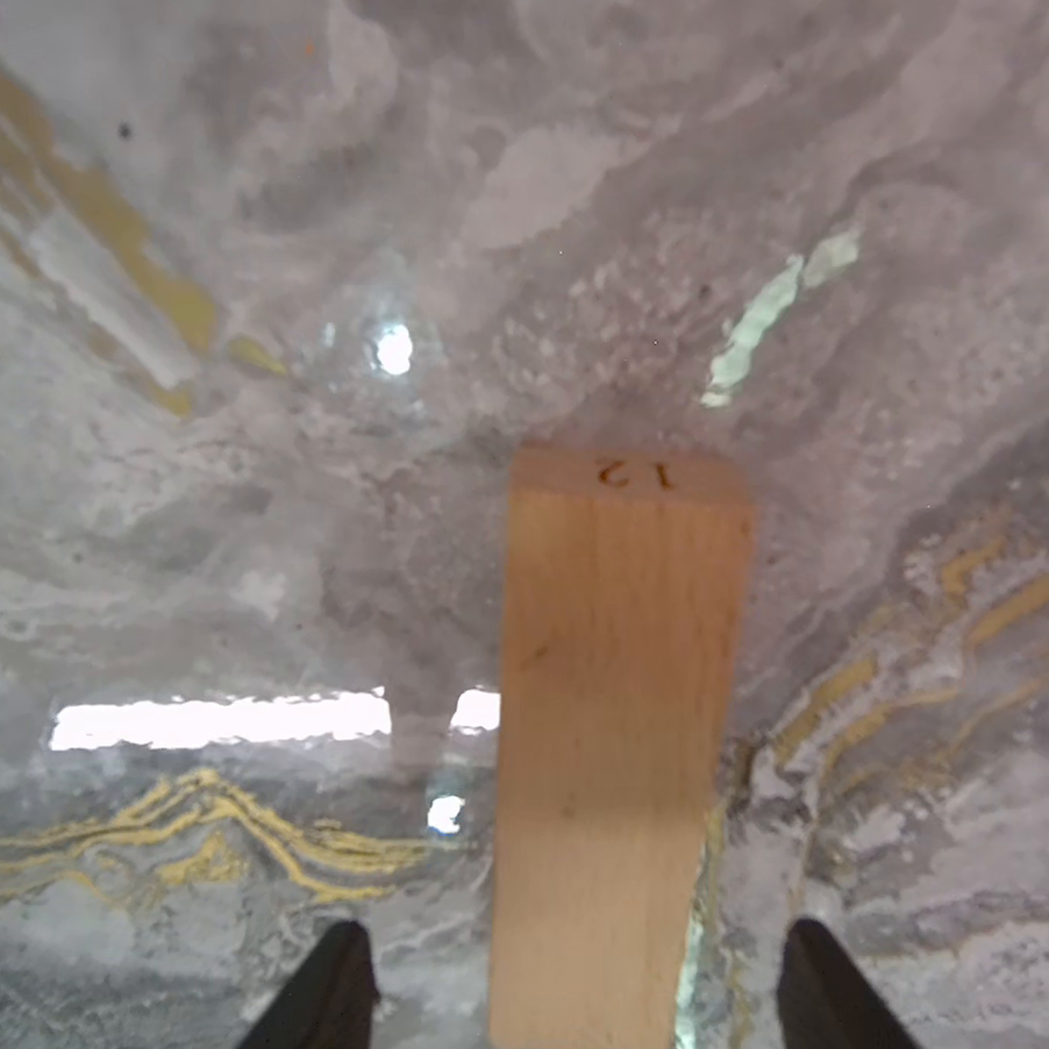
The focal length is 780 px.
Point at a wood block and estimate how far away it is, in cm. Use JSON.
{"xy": [623, 528], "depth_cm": 7.7}
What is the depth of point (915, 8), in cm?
7.3
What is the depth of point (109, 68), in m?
0.075
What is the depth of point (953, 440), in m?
0.088
